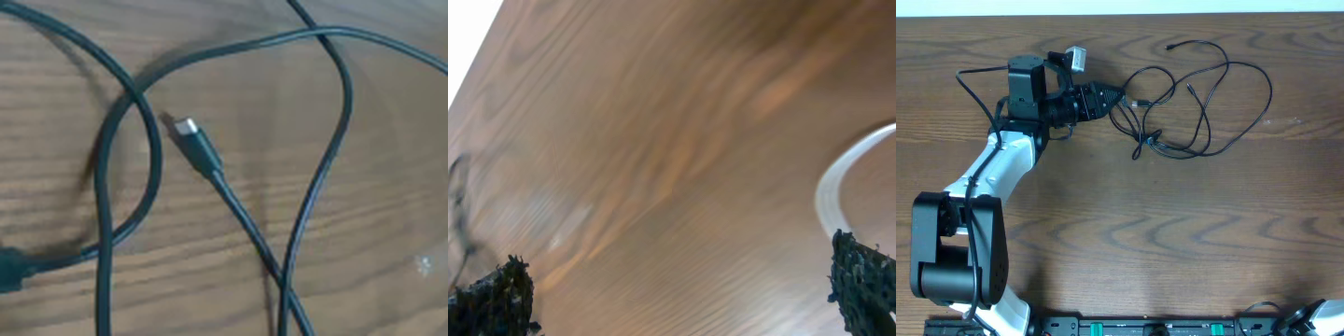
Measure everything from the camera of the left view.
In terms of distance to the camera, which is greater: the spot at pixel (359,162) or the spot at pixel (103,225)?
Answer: The spot at pixel (359,162) is further.
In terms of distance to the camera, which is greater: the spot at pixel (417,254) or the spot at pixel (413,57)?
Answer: The spot at pixel (413,57) is further.
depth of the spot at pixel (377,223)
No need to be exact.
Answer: Roughly 43 cm from the viewpoint.
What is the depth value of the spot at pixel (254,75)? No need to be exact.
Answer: 39 cm.
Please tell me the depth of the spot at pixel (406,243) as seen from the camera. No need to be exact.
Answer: About 44 cm.
